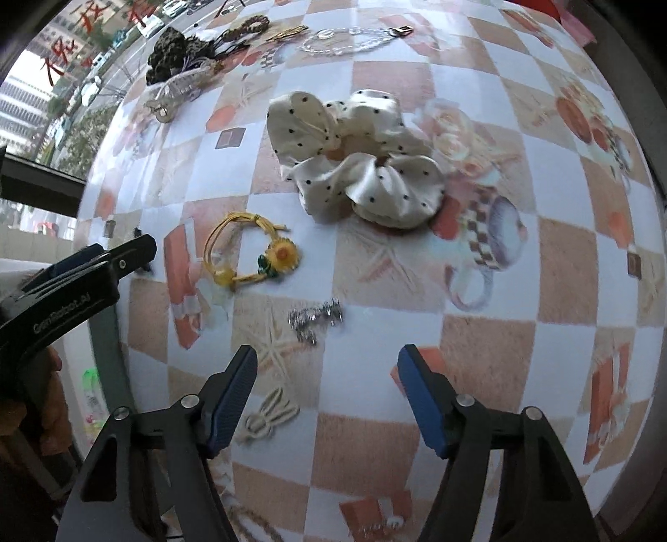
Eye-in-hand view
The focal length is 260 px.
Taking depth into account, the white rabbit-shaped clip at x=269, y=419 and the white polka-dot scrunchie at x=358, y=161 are 164 millimeters apart.
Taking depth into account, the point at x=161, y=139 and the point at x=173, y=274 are 158 millimeters apart.
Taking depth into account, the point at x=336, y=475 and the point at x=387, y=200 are 170 millimeters apart.
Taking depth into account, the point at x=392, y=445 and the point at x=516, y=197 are 171 millimeters apart.
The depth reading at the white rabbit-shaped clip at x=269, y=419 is 148 millimeters.
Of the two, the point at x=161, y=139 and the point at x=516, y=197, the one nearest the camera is the point at x=516, y=197.
